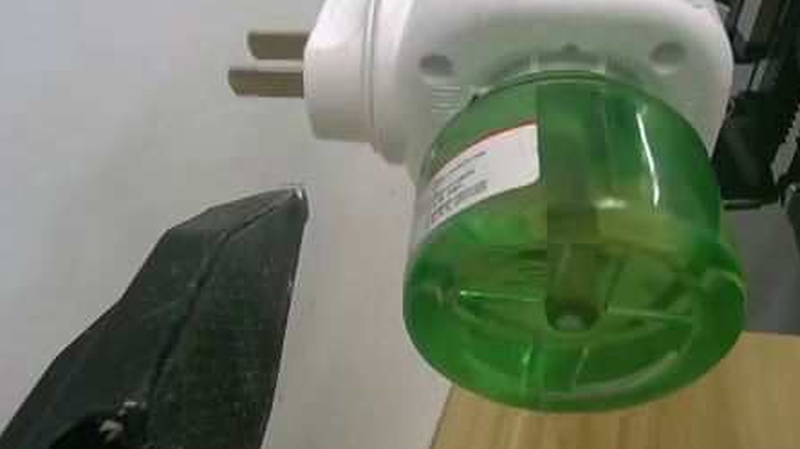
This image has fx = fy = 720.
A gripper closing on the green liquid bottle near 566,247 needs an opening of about 3.7 centimetres.
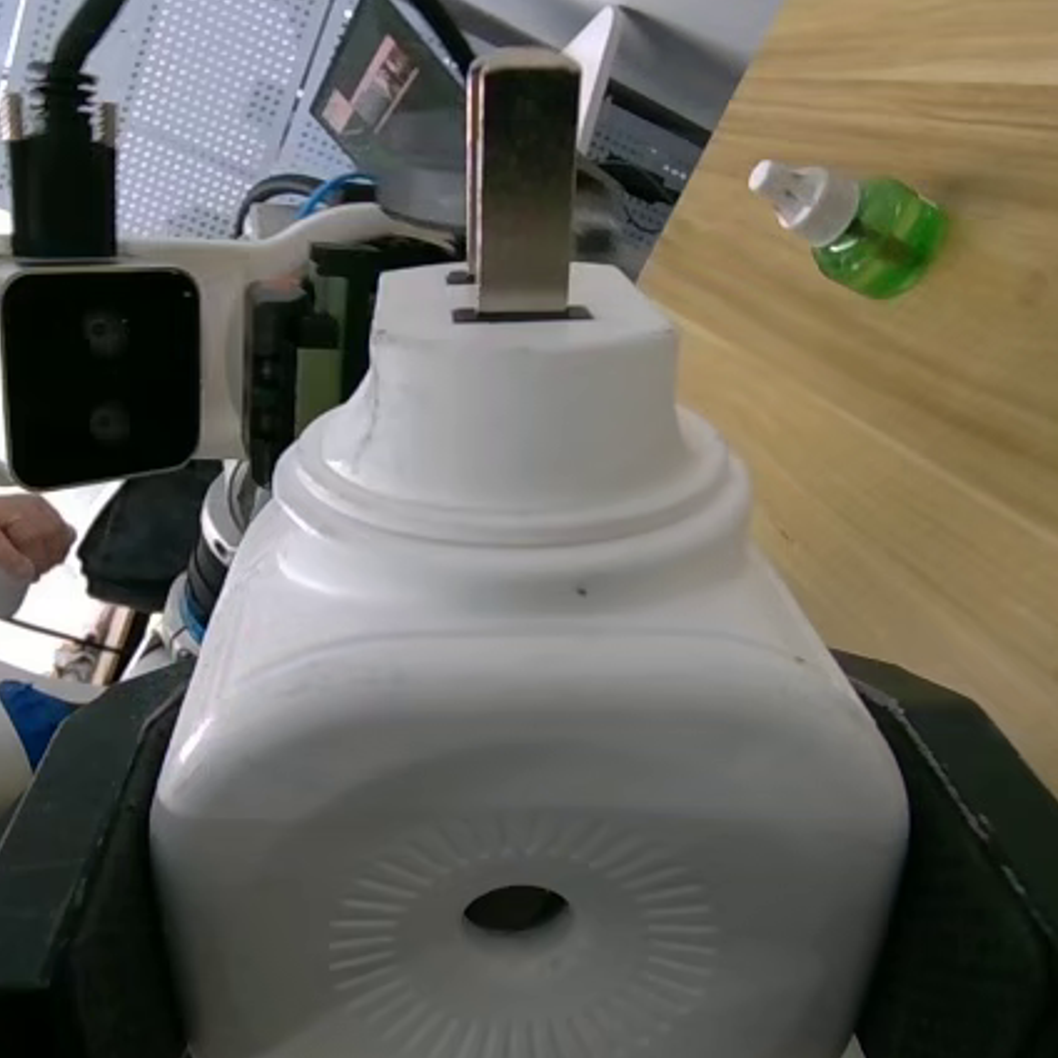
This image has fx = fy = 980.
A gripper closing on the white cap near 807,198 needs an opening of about 2.6 centimetres.
